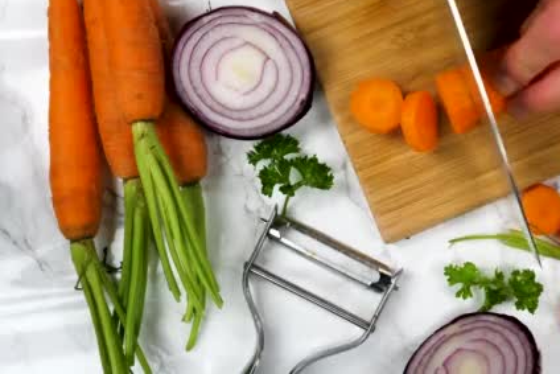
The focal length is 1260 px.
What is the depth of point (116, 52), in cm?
71.2
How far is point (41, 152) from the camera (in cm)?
76.7
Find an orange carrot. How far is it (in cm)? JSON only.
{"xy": [71, 109], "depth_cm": 74.4}
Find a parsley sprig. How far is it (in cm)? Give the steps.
Position in the image: (495, 286)
Edges: (444, 274), (540, 294)
Size in pixels = √((540 - 444)² + (294 - 274)²) = 98 px
Actual size ≈ 5.8 cm
Distance from the camera = focal length · actual size / size in pixels = 1260 · 5.8 / 98 = 74.6 cm
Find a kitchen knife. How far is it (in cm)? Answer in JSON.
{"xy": [491, 116], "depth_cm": 64.5}
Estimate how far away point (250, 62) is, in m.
0.727
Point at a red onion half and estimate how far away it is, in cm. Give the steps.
Position in the image: (242, 72)
Edges: (177, 40), (309, 106)
Size in pixels = √((309 - 177)² + (106 - 40)²) = 148 px
Actual size ≈ 8.5 cm
Distance from the camera = focal length · actual size / size in pixels = 1260 · 8.5 / 148 = 72.4 cm
